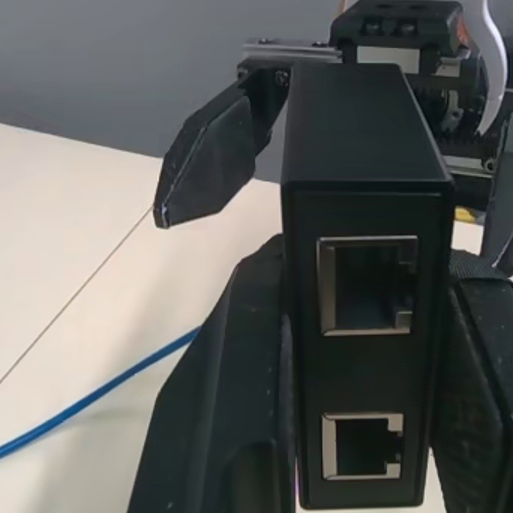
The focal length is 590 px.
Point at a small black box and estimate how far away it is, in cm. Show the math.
Position in the image: (368, 186)
Edges: (288, 285), (444, 285)
Apparent size = 444 - 288 = 156 px
Actual size: about 2.0 cm
Distance = focal length * actual size / apparent size = 590 * 2.0 / 156 = 7.6 cm
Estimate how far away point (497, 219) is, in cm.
15.5
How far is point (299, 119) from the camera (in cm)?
9.2
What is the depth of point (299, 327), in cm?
7.7
